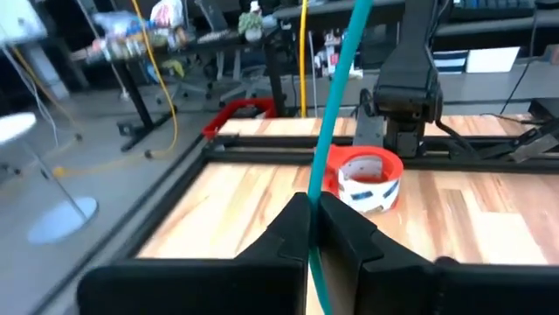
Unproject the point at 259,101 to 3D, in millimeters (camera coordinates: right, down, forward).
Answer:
(-193, -511, 2443)

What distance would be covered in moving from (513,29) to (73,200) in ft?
7.383

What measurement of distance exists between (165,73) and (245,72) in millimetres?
1113

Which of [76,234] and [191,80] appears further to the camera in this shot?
[191,80]

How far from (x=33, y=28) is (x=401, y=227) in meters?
5.026

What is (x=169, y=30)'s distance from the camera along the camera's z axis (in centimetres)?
193.6

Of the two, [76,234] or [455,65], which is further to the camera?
[455,65]

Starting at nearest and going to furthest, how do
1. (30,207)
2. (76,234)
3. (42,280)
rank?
(42,280), (76,234), (30,207)

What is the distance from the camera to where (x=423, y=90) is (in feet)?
1.212

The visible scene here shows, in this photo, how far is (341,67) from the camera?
0.094 metres

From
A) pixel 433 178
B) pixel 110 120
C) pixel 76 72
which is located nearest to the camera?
pixel 433 178

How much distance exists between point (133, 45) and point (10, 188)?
1.638 m

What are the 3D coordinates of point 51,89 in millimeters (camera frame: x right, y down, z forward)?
(-3370, -1030, 4081)

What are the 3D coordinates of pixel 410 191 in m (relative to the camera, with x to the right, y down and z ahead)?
(0.189, 0.045, 0.414)

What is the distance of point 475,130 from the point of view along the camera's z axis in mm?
506

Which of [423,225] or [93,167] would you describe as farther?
[93,167]

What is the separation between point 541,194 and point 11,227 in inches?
103.27

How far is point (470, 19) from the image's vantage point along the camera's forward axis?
26.05 inches

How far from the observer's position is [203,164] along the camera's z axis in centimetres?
55.9

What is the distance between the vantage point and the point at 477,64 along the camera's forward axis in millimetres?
2581

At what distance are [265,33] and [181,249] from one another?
1.562 metres

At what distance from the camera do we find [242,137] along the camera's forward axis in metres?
0.592

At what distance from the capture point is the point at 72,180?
7.329 feet
